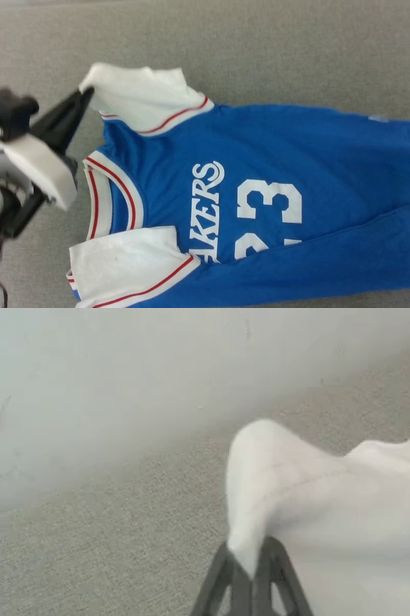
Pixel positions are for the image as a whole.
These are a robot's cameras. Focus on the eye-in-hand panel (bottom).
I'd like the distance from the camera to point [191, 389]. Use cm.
The depth is 48.3 centimeters.
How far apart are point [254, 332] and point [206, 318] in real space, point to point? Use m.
~0.054 meters
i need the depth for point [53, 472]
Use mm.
Depth: 482 millimeters.
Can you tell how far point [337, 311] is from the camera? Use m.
0.492 meters or so.
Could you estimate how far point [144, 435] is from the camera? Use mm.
Around 495 millimeters.
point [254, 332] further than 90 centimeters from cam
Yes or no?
No.
